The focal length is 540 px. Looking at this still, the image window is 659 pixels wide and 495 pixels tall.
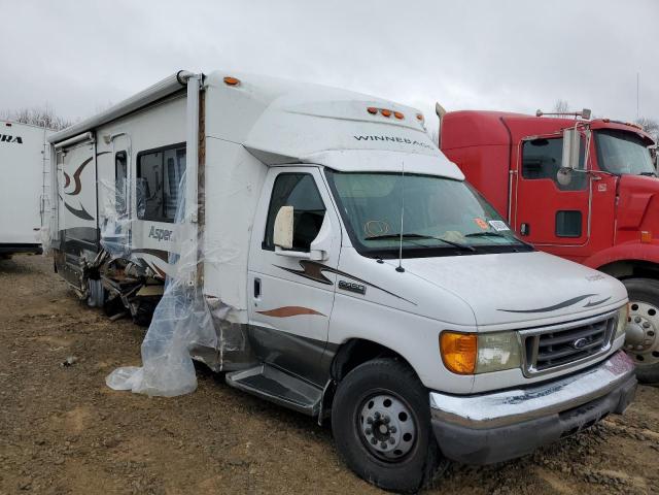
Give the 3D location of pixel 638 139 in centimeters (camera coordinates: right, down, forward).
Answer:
(361, -126, 629)

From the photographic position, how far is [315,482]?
3.46 meters

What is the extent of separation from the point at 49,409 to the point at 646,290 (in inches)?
220

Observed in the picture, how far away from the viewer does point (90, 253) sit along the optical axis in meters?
8.20

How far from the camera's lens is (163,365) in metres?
4.84

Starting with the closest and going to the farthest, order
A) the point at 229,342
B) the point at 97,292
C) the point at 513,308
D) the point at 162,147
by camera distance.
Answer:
the point at 513,308 < the point at 229,342 < the point at 162,147 < the point at 97,292

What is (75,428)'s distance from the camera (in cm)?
418

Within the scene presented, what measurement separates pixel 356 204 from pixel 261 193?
96 cm

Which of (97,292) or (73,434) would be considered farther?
(97,292)

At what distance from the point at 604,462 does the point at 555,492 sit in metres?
0.66

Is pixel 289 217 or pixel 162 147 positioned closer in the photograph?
pixel 289 217

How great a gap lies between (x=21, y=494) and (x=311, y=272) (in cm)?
225

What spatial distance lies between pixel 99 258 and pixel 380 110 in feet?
16.4

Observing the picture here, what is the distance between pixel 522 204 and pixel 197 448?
4.51 metres

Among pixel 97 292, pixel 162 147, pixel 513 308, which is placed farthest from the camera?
pixel 97 292

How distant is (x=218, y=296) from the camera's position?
15.7 feet

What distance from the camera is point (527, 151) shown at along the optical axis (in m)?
6.32

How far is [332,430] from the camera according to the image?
3.96m

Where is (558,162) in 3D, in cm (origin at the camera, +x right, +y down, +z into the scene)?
(259, -96, 610)

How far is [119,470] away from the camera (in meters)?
3.57

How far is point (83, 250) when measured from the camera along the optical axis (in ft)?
27.8

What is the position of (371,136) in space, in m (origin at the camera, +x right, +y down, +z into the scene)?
(0.35, -0.93, 4.51)

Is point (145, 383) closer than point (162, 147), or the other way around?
point (145, 383)
